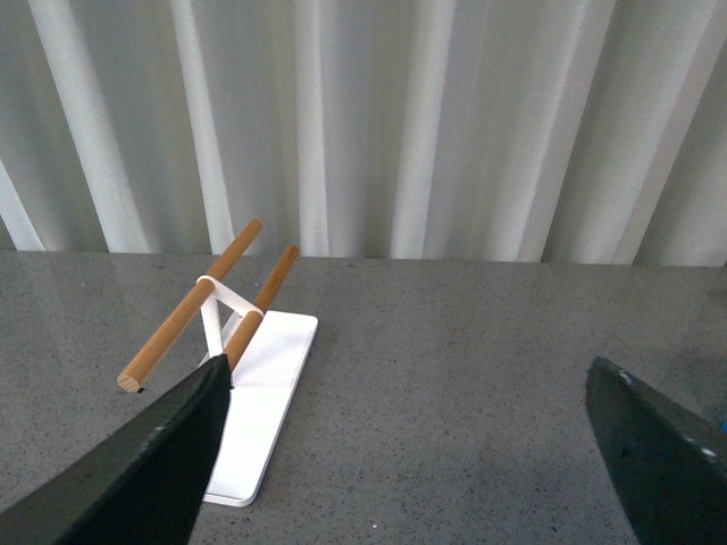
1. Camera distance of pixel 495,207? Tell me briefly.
About 0.694 meters.
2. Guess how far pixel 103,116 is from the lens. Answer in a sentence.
That's 0.588 meters.
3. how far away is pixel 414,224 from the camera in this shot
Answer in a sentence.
I'd say 0.680 meters.
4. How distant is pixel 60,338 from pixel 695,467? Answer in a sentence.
That's roughly 0.609 meters.
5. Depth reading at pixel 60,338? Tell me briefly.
Close to 0.524 meters.
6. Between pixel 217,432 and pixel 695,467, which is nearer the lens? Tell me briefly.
Pixel 695,467, by the look of it.
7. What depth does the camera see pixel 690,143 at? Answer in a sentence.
It's 0.653 meters away.
